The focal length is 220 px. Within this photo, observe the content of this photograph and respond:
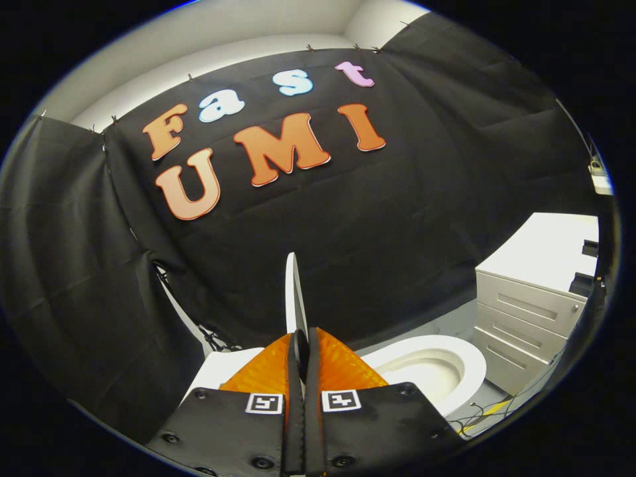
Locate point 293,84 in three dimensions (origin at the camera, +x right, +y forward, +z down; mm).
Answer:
(-117, 910, -991)

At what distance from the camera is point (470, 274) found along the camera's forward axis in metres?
1.24

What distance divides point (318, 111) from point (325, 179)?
0.44 meters

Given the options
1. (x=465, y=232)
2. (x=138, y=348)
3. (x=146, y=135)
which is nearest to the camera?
(x=138, y=348)

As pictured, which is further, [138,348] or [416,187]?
[416,187]

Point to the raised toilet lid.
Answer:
(293, 291)

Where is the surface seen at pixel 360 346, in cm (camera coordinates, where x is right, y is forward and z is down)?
(28.6, 123.3, 80.2)

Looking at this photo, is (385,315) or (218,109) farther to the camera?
(385,315)

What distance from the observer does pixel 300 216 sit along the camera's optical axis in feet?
3.36

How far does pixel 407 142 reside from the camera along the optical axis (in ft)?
3.46

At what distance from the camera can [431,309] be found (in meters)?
1.26

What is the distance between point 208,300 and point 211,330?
0.26 metres

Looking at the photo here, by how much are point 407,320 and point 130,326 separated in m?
1.57

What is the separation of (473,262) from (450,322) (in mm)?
492

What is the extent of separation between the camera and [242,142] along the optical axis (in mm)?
915

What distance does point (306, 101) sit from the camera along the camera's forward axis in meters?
0.93

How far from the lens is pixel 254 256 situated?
3.418 ft

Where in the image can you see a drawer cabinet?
(525,315)

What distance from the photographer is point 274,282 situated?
108.7 centimetres

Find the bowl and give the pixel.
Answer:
(436,371)
